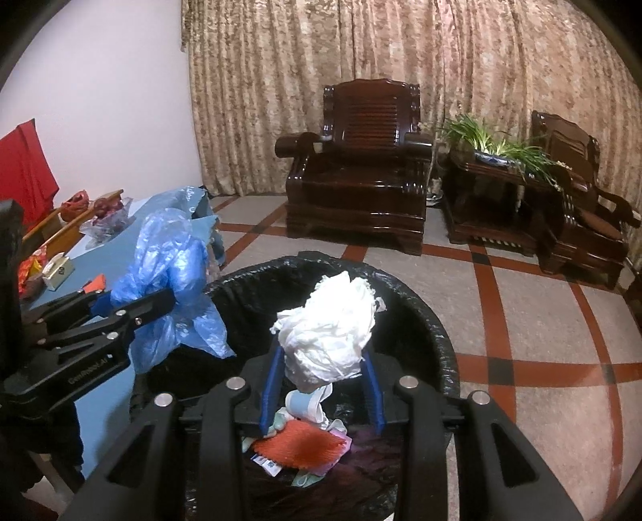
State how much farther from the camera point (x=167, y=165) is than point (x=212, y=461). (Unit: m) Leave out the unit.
1.91

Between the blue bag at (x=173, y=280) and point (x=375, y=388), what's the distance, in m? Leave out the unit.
0.15

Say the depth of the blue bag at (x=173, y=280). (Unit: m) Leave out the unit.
0.15

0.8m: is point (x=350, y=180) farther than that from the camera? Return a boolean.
True

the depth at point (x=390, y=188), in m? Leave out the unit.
1.14

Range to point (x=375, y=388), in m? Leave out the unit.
0.08

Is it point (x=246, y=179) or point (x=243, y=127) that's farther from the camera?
point (x=246, y=179)

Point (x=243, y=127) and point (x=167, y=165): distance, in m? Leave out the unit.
0.86

